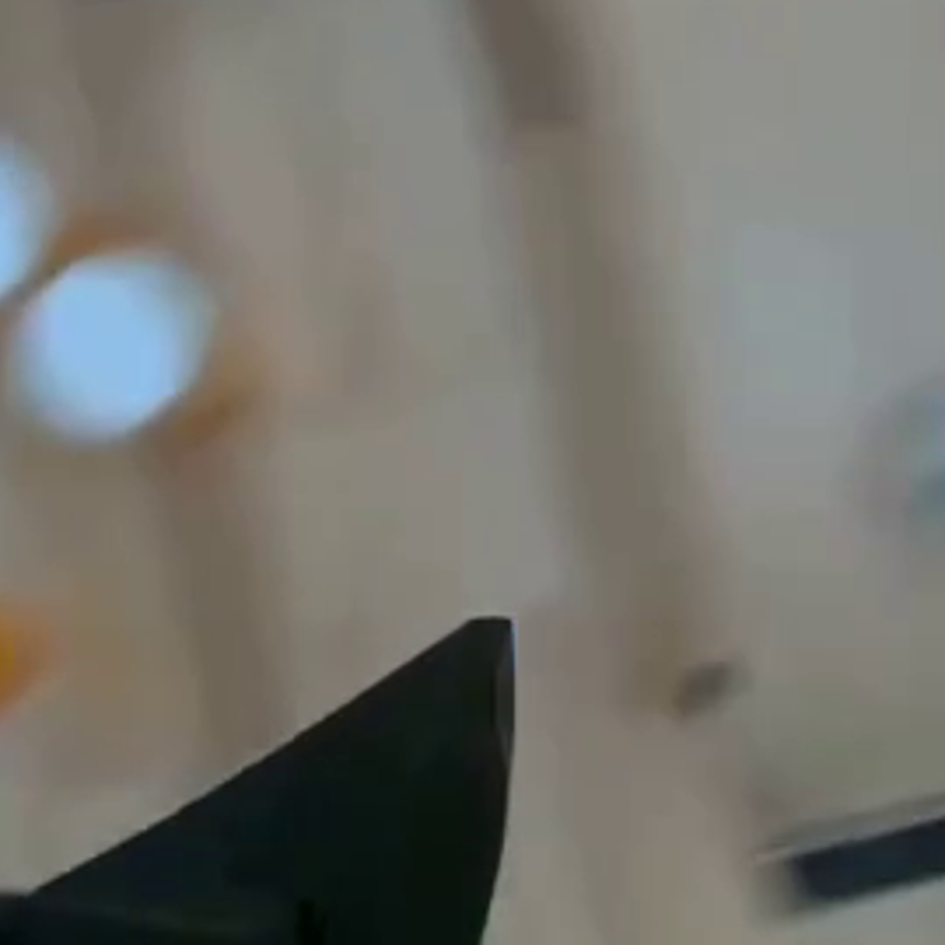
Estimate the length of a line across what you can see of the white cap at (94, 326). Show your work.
True span ≈ 4.5 cm
Endpoints: (52, 285), (171, 403)
Apparent span = √((171 − 52)² + (403 − 285)²) = 168 px
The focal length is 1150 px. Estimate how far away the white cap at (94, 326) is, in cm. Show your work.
Distance from the camera = focal length × true span / apparent span = 1150 × 4.5 / 168 = 30.8 cm
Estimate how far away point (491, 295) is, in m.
0.369
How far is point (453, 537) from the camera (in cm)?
36.8
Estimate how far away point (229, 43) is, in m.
0.366
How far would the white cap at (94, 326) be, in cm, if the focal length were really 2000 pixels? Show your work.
Distance from the camera = focal length × true span / apparent span = 2000 × 4.5 / 168 = 53.6 cm
